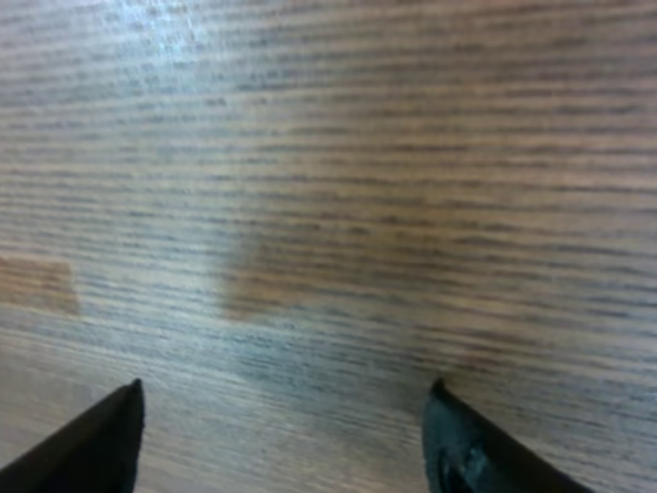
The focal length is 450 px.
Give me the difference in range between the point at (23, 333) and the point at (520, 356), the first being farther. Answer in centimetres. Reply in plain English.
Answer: Roughly 4.4 centimetres.
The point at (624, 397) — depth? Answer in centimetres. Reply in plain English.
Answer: 8.7 centimetres or so.
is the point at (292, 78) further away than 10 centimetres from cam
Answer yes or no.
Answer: no
